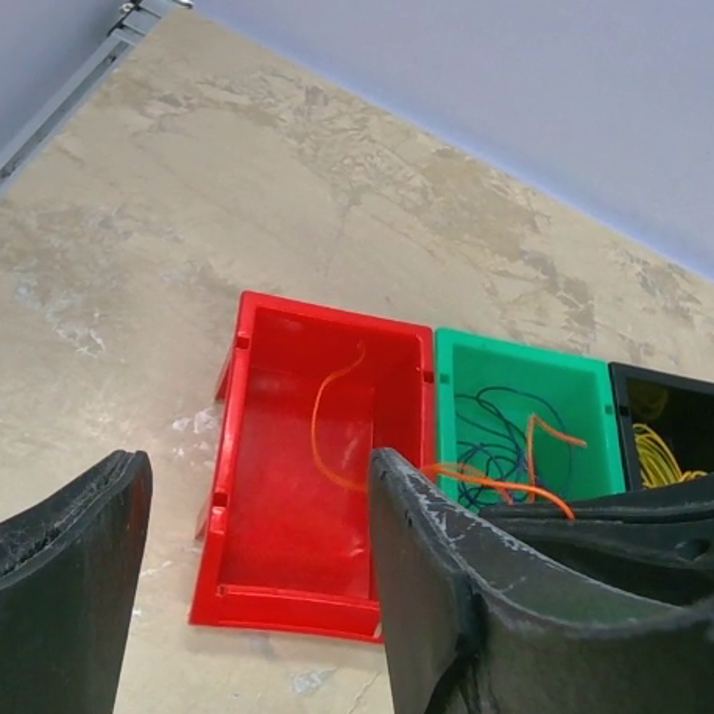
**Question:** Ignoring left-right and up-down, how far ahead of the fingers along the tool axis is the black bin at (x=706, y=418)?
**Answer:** ~20 cm

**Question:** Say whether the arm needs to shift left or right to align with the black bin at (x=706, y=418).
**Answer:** right

